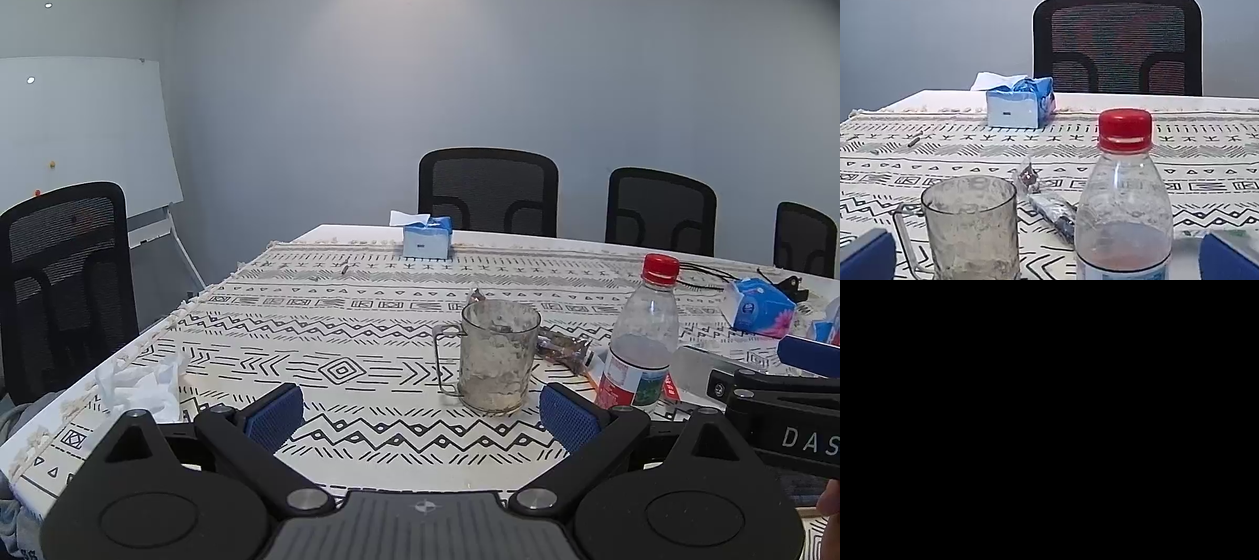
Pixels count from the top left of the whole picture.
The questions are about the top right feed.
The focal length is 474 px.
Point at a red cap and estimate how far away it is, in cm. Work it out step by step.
Pixel: (1124, 129)
Opposite edges: (1097, 131), (1152, 131)
Apparent size = 1152 - 1097 = 55 px
True size ≈ 3.3 cm
Depth = focal length · true size / apparent size = 474 · 3.3 / 55 = 28.4 cm
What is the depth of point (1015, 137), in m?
0.870
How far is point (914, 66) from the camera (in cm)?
222.3
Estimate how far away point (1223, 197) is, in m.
0.576
